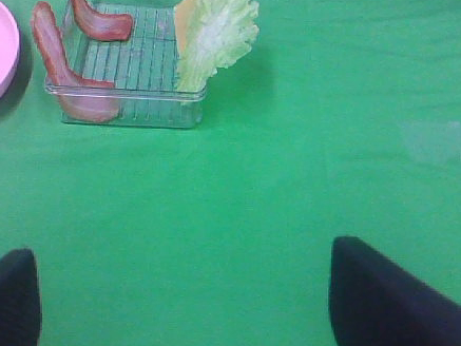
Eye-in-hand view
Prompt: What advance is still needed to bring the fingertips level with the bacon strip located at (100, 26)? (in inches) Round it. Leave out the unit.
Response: 17

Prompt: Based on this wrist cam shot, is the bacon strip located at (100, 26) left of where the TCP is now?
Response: Yes

